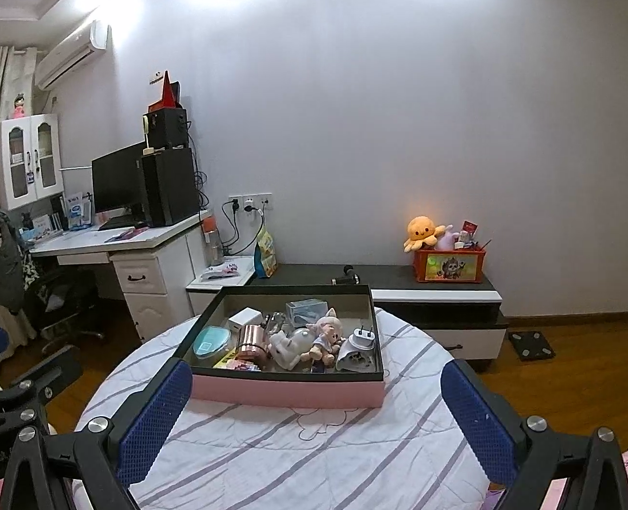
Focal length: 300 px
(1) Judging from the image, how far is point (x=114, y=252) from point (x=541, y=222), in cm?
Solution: ~225.0 cm.
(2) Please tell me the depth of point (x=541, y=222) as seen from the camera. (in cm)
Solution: ~132.9 cm.
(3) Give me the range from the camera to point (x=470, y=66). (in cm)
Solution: ~115.0 cm.
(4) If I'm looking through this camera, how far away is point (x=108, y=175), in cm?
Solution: ~149.2 cm.
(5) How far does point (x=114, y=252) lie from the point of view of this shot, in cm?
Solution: ~119.4 cm.
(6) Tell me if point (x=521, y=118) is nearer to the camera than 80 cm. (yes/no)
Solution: No.
